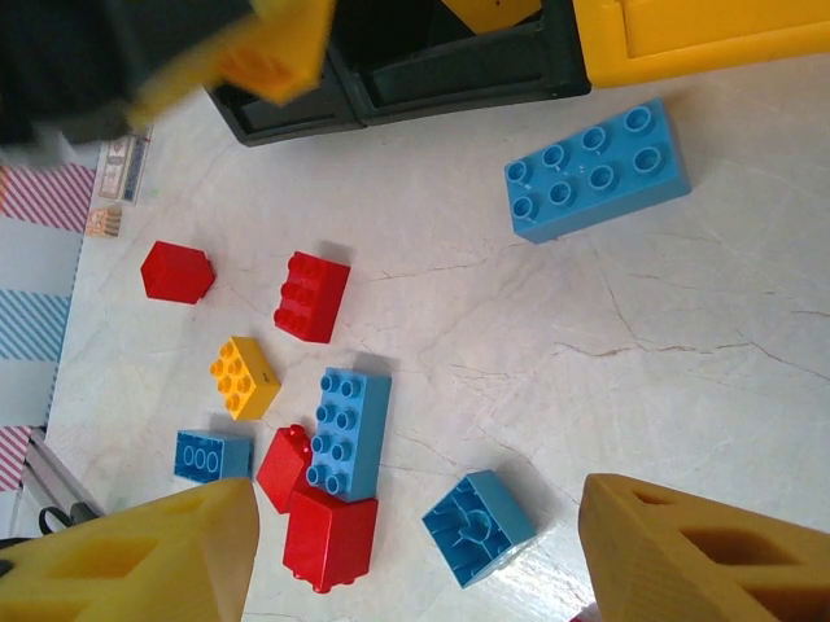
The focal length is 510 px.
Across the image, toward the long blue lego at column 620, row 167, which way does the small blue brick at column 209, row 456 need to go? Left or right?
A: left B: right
B

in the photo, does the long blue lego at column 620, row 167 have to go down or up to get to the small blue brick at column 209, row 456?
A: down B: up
A

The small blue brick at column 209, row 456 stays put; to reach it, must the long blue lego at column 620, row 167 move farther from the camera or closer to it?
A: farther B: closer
A

